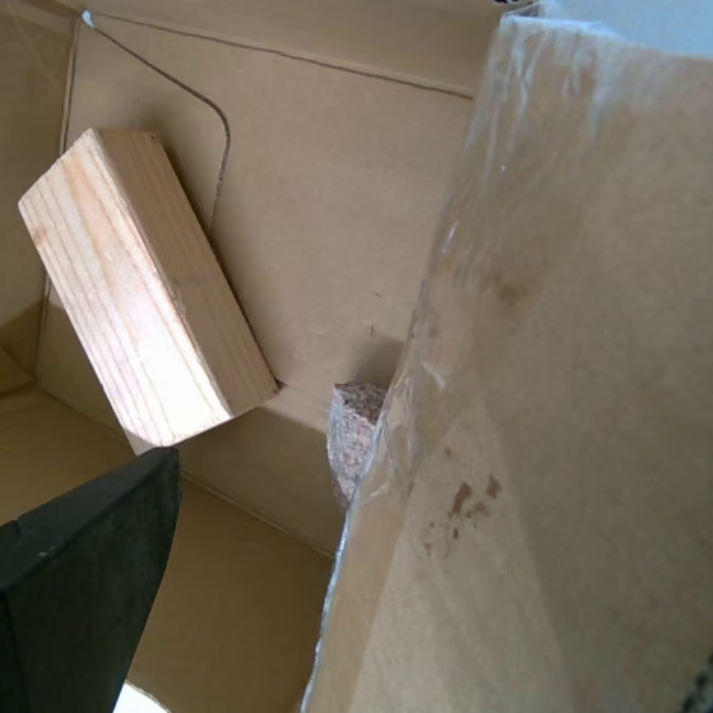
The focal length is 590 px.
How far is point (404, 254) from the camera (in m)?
0.224
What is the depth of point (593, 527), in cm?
6.2
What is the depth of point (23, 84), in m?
0.266
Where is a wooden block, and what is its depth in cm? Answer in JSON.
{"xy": [122, 243], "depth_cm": 23.3}
